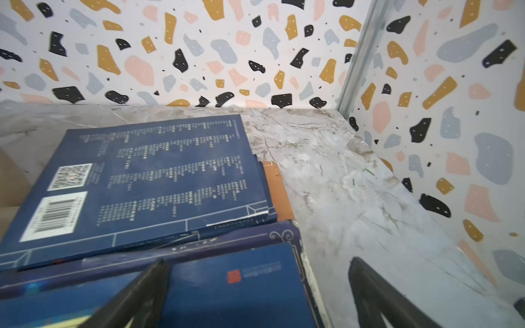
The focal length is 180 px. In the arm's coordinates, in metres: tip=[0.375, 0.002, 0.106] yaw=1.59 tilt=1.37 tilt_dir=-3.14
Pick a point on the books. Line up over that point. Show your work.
Books: pixel (241, 298)
Where the gripper would land: (259, 274)
Offset right in the picture ≈ -0.009 m
Offset up in the picture ≈ -0.010 m
Picture right, in the arm's axes = (cos(yaw), sin(yaw)) = (cos(1.59), sin(1.59)) = (-0.019, 1.000)
Picture up, in the arm's axes = (-sin(yaw), cos(yaw)) = (-1.000, -0.019)
Move = offset right · picture right + offset up · picture up = -0.009 · (-0.019, 1.000) + (-0.010) · (-1.000, -0.019) = (0.010, -0.009) m
New position = tip + move = (0.375, 0.002) + (0.010, -0.009) = (0.385, -0.007) m
Length of the move = √(0.010² + (-0.009)²) = 0.013 m
Lined up to begin with (within 0.02 m)? 0.013 < 0.02, so yes
